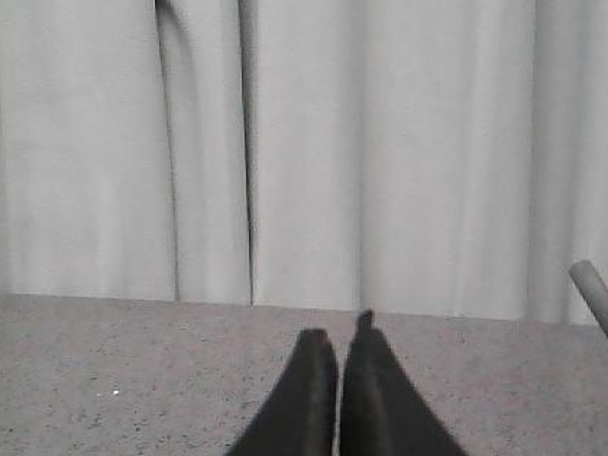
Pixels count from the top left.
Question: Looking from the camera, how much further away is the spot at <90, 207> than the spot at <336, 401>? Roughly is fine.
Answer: 59cm

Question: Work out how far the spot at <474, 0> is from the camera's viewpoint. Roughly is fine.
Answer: 61cm

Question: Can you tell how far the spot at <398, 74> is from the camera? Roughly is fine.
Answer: 66cm

